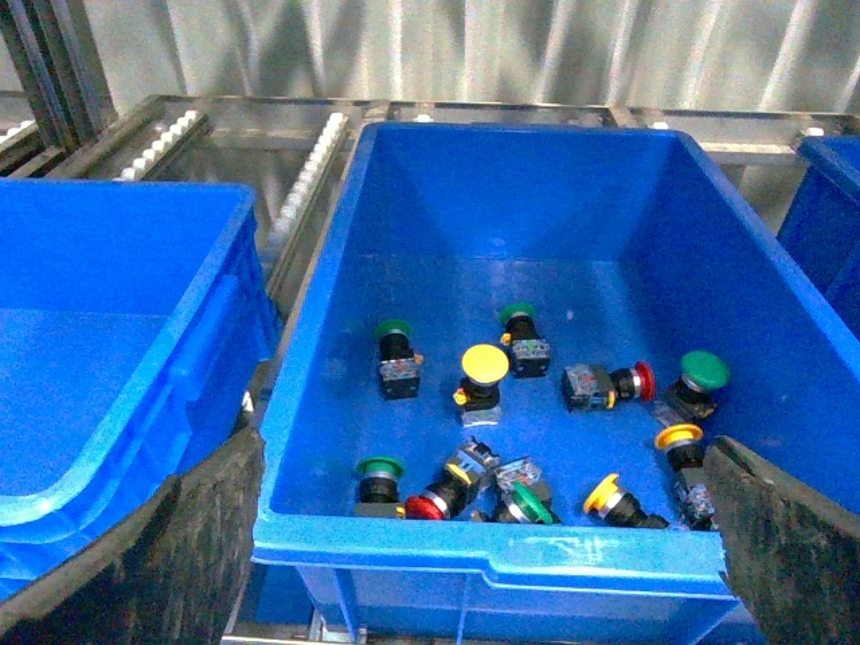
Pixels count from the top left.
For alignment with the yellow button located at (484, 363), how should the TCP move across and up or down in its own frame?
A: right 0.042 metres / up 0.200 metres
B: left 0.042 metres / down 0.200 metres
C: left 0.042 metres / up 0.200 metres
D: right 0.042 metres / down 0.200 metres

D

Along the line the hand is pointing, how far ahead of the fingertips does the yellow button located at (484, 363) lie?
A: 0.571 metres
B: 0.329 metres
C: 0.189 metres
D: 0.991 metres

B

